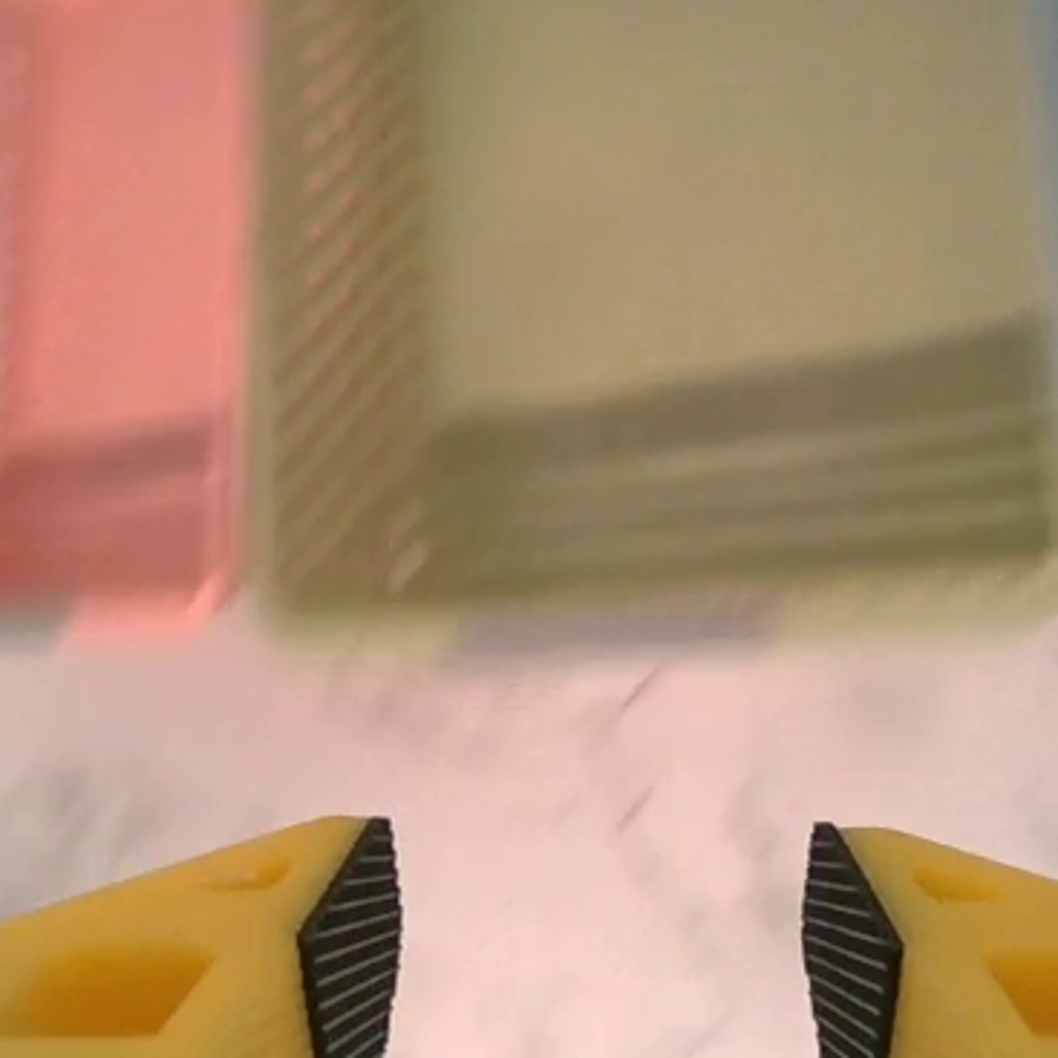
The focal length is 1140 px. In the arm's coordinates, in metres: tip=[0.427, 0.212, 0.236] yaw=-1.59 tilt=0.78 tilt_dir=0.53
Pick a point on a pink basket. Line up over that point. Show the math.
Pink basket: at (24, 445)
Where the gripper would land: (1011, 726)
Gap right in the image ≈ -0.381 m
Gap up in the image ≈ 0.105 m
Image right, in the arm's axes = (cos(yaw), sin(yaw)) = (cos(-1.59), sin(-1.59)) = (-0.019, -1.000)
Image up, in the arm's axes = (-sin(yaw), cos(yaw)) = (1.000, -0.019)
Move = gap right × image right + gap up × image up = -0.381 × (-0.019, -1.000) + 0.105 × (1.000, -0.019) = (0.112, 0.379) m
Target = tip + move = (0.427, 0.212) + (0.112, 0.379) = (0.539, 0.591) m
Distance to move = √(0.112² + 0.379²) = 0.395 m
Lined up before the move (within 0.02 m)? 0.395 ≥ 0.02, so no
